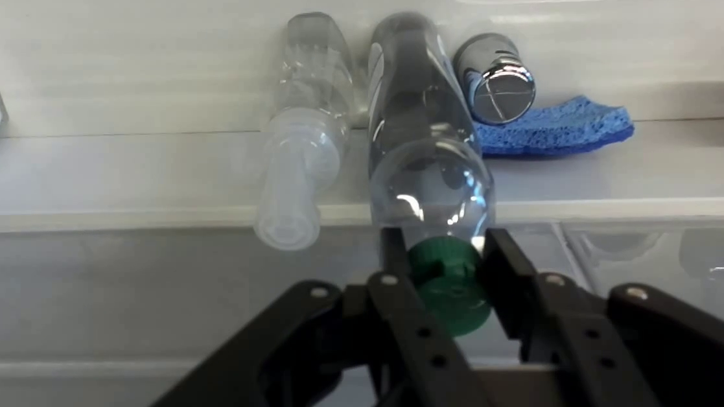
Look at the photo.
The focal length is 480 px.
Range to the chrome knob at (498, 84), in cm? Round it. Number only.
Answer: 29
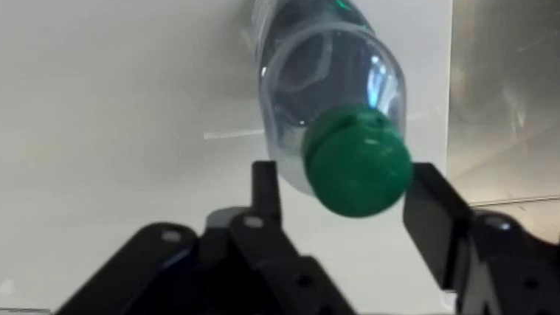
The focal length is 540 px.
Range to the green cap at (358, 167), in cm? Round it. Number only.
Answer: 15
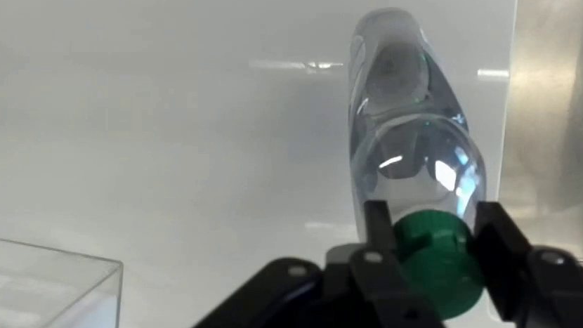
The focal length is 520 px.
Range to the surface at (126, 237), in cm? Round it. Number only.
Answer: 46
